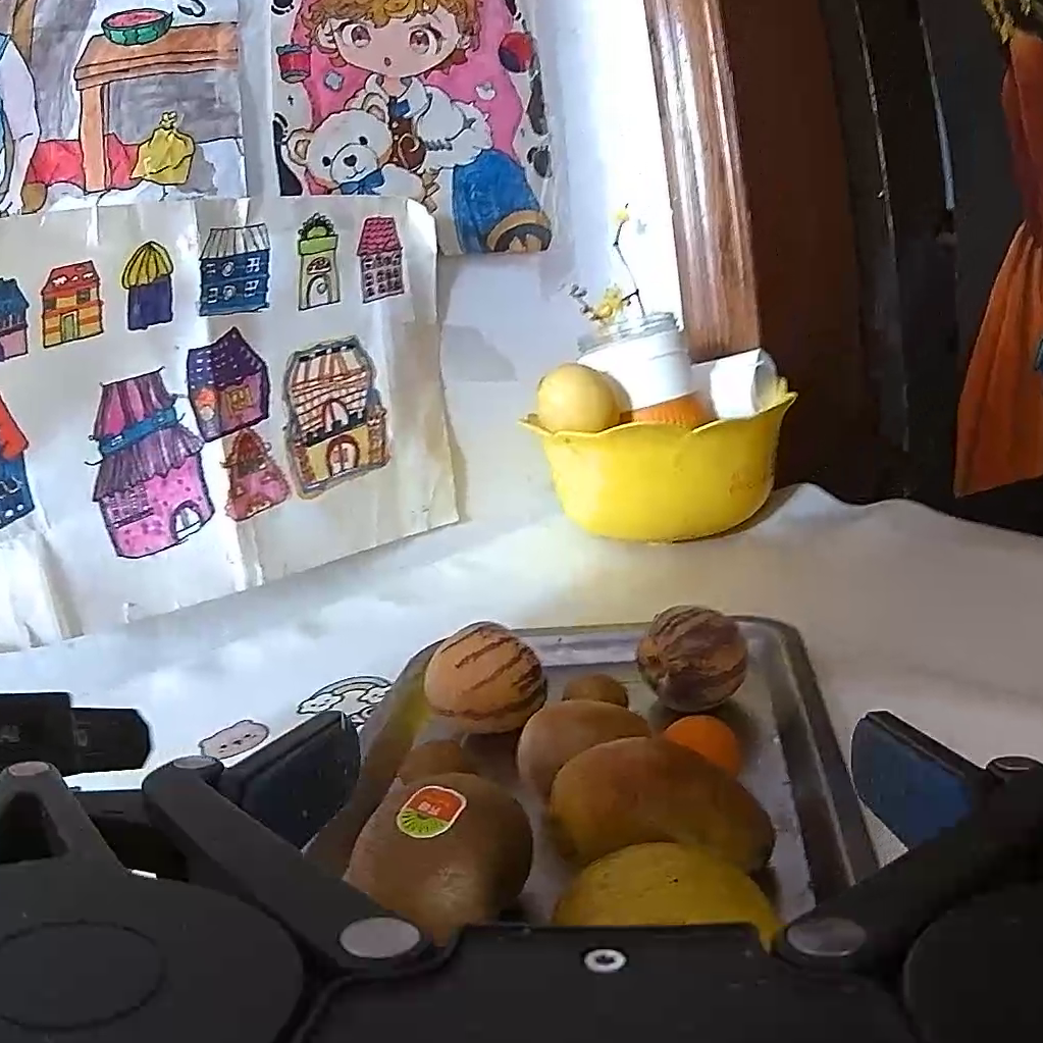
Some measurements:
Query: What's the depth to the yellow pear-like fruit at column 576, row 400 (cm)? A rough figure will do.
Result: The yellow pear-like fruit at column 576, row 400 sits about 51 cm away.
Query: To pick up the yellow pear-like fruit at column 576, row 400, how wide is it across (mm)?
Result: roughly 54 mm
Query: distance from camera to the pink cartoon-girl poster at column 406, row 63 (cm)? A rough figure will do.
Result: The pink cartoon-girl poster at column 406, row 63 sits about 50 cm away.
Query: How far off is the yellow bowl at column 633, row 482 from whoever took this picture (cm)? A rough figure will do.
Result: Close to 52 cm.
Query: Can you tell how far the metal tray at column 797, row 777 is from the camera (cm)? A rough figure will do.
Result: Depth: 28 cm.
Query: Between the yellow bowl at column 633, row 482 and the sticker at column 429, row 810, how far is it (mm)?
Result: roughly 341 mm
